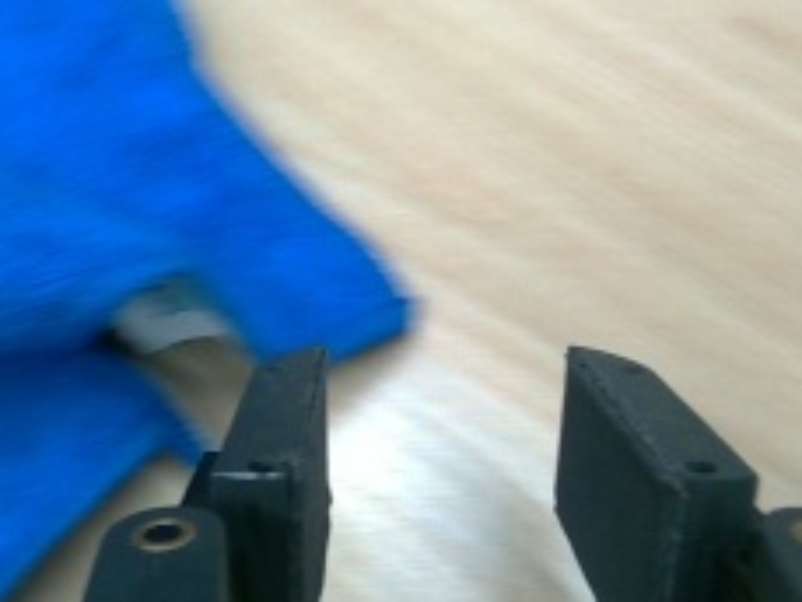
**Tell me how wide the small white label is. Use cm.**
approximately 1.1 cm

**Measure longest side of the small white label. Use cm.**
approximately 1.7 cm

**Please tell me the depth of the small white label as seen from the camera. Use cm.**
approximately 14.3 cm

